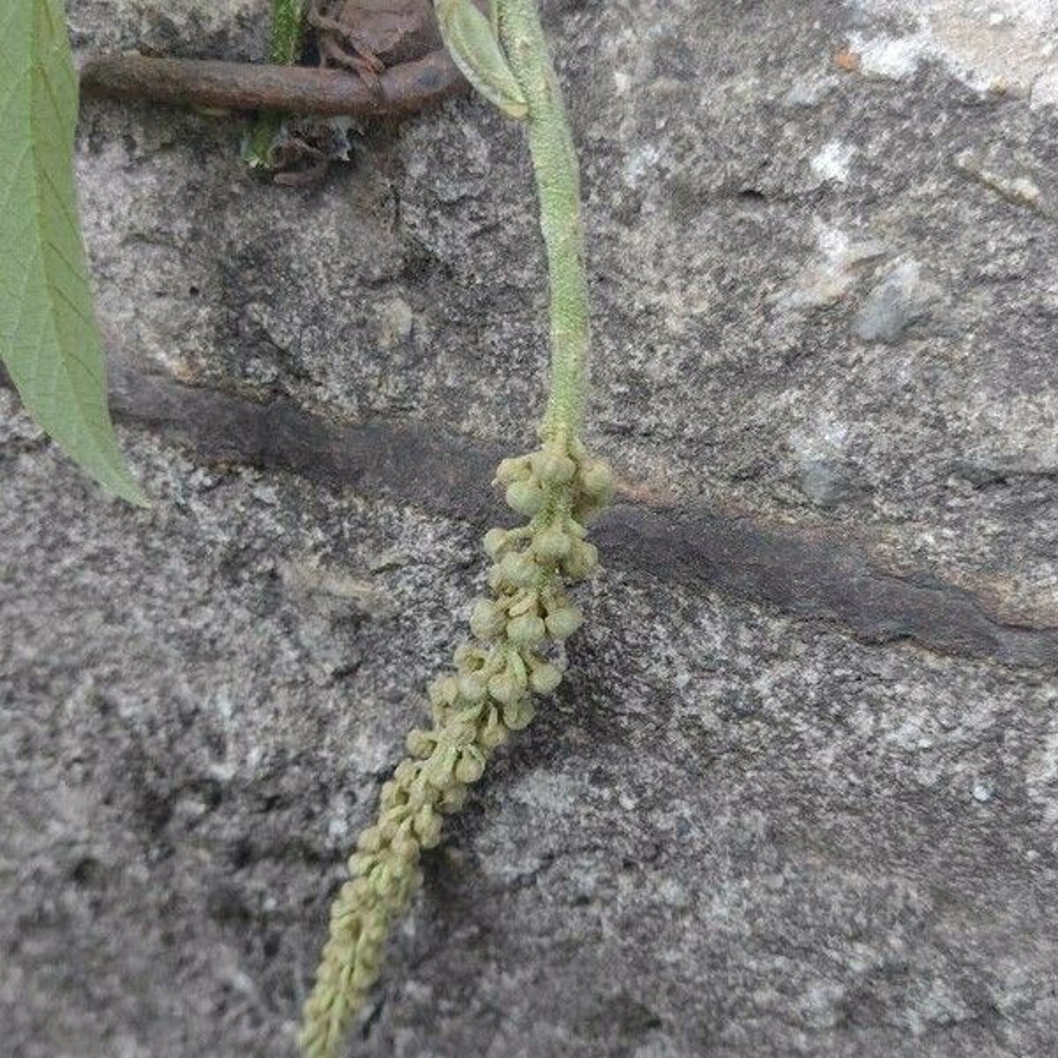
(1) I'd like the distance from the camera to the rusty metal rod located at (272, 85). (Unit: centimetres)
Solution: I'd estimate 36.1 cm.
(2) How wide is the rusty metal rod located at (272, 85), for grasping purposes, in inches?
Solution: 0.3 in wide.
